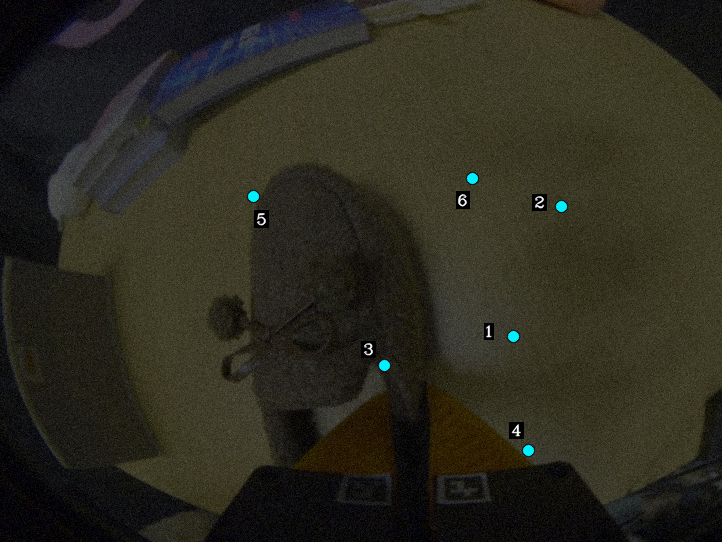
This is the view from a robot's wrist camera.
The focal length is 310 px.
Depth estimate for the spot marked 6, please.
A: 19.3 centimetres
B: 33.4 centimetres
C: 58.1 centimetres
A
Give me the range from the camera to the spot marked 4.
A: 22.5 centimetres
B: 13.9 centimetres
B
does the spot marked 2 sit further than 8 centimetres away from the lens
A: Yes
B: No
A
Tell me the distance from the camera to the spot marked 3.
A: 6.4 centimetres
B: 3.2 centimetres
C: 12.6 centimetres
C
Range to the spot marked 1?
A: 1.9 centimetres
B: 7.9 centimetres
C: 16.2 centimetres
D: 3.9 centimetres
C
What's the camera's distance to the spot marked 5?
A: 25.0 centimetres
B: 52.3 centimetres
A
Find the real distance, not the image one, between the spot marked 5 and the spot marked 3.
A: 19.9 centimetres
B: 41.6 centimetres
A
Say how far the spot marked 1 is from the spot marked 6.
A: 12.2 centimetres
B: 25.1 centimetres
A
